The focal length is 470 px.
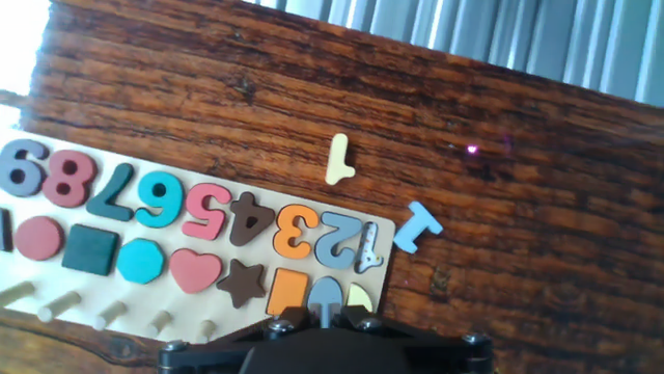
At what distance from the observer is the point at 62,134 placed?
0.39 m

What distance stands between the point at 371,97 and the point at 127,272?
25.5 cm

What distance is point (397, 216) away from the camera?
42.3 centimetres

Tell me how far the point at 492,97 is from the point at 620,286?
8.54 inches

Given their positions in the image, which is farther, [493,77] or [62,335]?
[493,77]

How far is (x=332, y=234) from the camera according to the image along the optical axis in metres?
0.40

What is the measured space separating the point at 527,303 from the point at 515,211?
0.09 m

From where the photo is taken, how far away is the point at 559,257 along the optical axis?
17.31 inches

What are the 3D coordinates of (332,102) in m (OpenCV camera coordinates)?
(-0.002, -0.072, 0.420)

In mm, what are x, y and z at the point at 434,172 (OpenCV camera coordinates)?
(91, -9, 428)

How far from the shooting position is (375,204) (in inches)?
16.59

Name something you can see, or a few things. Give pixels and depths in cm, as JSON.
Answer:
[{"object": "board", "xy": [62, 283], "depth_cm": 38.3}]

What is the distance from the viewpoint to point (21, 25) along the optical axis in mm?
390

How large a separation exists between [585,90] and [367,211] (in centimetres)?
23.9

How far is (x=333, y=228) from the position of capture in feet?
1.33

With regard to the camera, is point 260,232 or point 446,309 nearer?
point 260,232

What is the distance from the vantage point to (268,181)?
411 millimetres
